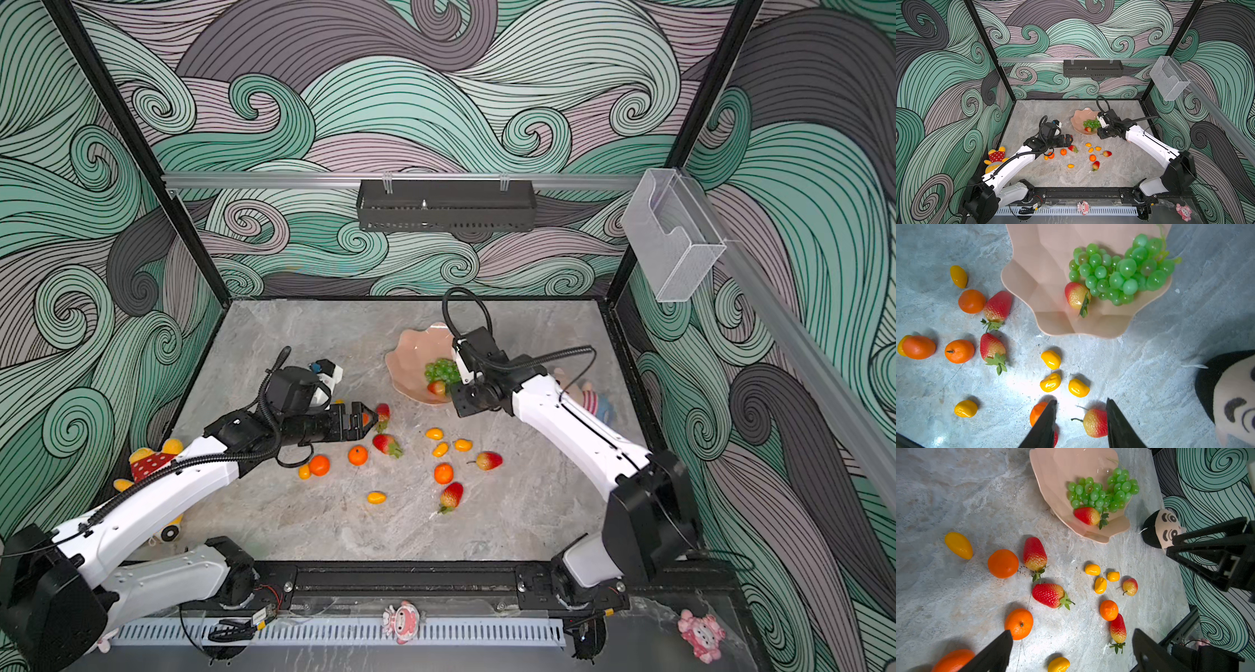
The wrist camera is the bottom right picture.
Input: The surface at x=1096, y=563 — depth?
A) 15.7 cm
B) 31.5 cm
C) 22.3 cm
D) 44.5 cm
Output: B
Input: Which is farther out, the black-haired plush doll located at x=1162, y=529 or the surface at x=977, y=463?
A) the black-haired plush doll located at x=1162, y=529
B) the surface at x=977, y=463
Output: A
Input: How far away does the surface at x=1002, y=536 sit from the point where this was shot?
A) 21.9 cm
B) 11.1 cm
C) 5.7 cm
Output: A
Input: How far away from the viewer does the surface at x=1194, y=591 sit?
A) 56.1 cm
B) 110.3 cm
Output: A
